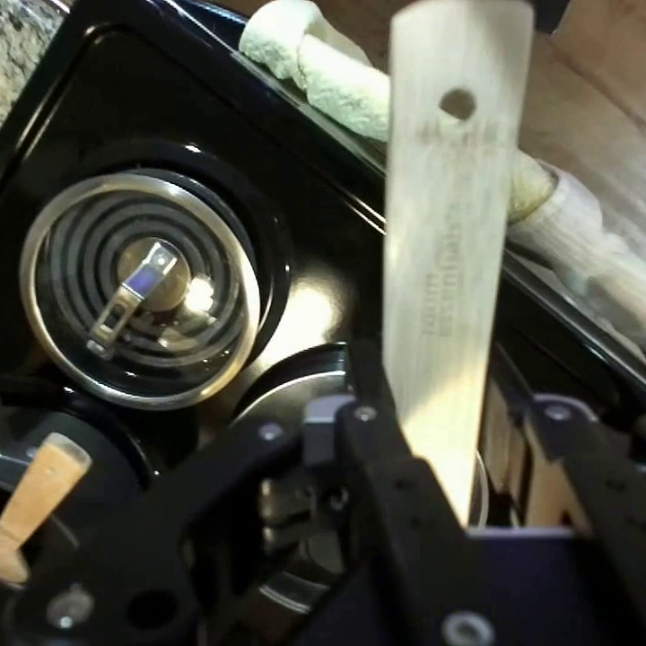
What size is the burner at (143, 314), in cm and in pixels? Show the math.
True size ≈ 17.6 cm
Edges: (125, 172), (155, 408)
Apparent size = √((155 − 125)² + (408 − 172)²) = 238 px
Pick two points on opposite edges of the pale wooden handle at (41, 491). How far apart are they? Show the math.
True size ≈ 2.4 cm
Edges: (22, 478), (59, 503)
Apparent size = √((59 − 22)² + (503 − 478)²) = 45 px
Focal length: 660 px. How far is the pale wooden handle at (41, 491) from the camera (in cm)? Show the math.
Distance from the camera = focal length × true size ÷ apparent size = 660 × 2.4 ÷ 45 = 35.2 cm
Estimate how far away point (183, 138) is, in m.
0.45
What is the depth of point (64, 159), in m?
0.46
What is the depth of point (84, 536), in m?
0.42
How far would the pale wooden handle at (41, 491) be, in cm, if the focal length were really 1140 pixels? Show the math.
Distance from the camera = focal length × true size ÷ apparent size = 1140 × 2.4 ÷ 45 = 60.8 cm
